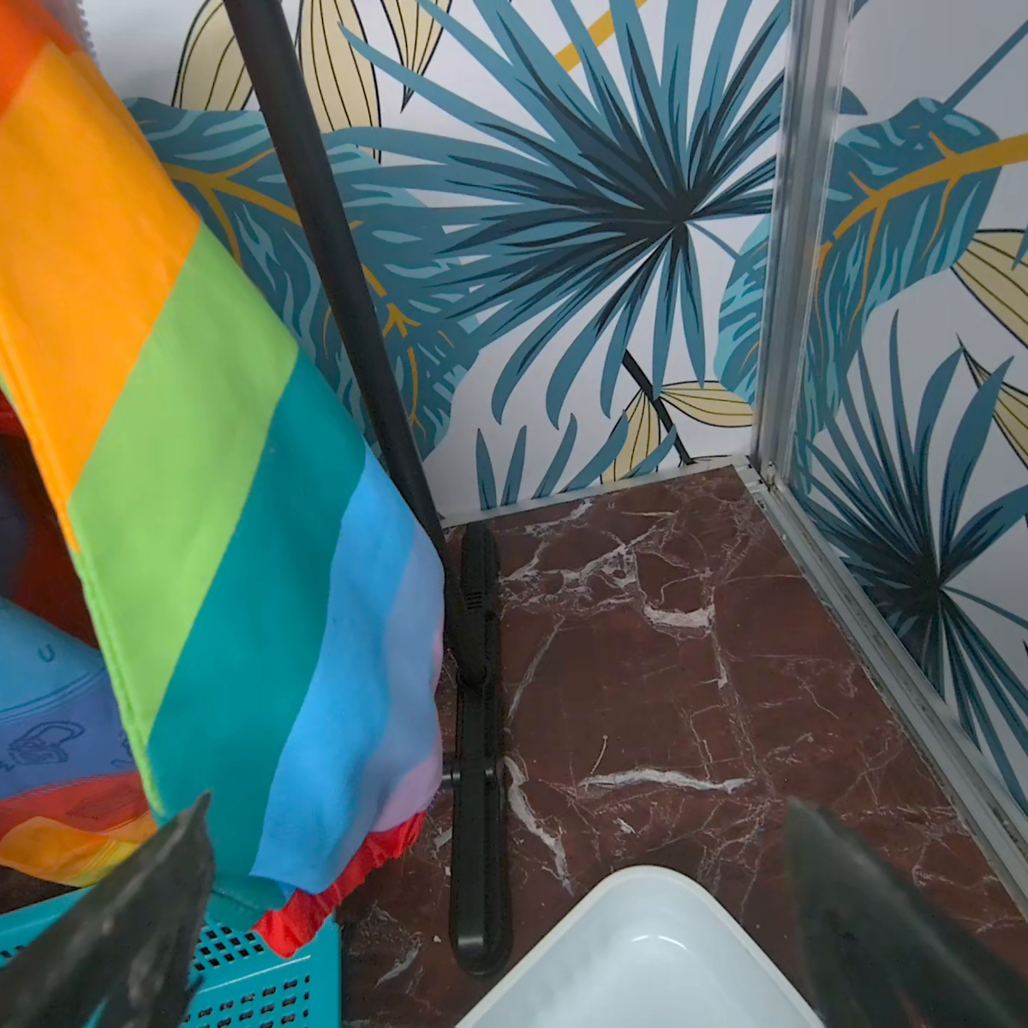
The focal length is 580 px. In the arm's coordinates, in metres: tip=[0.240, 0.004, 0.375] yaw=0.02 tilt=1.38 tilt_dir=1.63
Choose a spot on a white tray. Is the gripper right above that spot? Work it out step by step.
White tray: pixel (649, 958)
Spot straight below the gripper: below the picture
Gap right in the picture: about 0.032 m
Gap up in the picture: about 0.084 m
Picture right, in the arm's axes = (cos(yaw), sin(yaw)) = (cos(0.02), sin(0.02)) = (1.000, 0.020)
Picture up, in the arm's axes = (-sin(yaw), cos(yaw)) = (-0.020, 1.000)
Move = gap right * picture right + gap up * picture up = 0.032 * (1.000, 0.020) + 0.084 * (-0.020, 1.000) = (0.030, 0.085) m
New position = tip + move = (0.240, 0.004) + (0.030, 0.085) = (0.270, 0.089) m
Length of the move = sqrt(0.030^2 + 0.085^2) = 0.090 m
Lined up (within 0.02 m)? 0.090 >= 0.02, so no
